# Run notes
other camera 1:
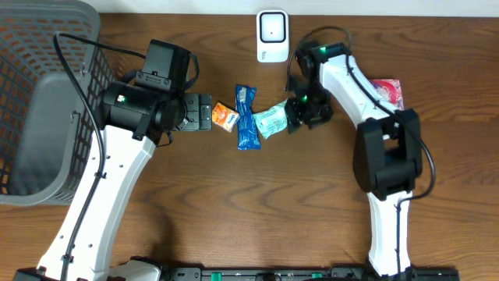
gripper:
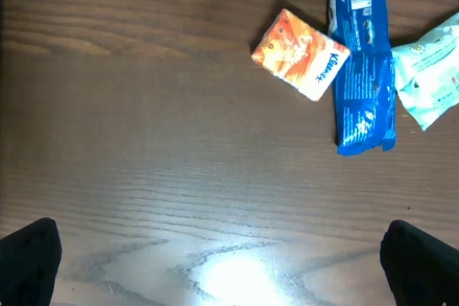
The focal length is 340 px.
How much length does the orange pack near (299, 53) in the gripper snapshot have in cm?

7.3

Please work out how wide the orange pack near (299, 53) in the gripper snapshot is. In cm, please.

5.1

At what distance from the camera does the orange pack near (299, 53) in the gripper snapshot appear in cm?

29.9

